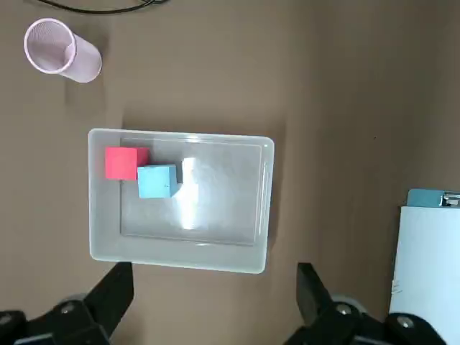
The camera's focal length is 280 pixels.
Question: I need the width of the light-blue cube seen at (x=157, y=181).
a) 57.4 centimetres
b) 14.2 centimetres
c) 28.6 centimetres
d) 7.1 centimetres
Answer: d)

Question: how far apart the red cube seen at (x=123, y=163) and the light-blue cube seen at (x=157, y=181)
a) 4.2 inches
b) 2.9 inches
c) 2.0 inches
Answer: b)

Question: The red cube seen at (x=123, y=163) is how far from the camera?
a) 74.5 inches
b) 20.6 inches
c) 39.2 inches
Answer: b)

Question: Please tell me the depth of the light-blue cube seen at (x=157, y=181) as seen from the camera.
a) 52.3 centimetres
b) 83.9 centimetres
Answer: a)

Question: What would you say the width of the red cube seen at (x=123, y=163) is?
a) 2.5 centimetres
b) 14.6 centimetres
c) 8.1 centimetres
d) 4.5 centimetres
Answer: c)

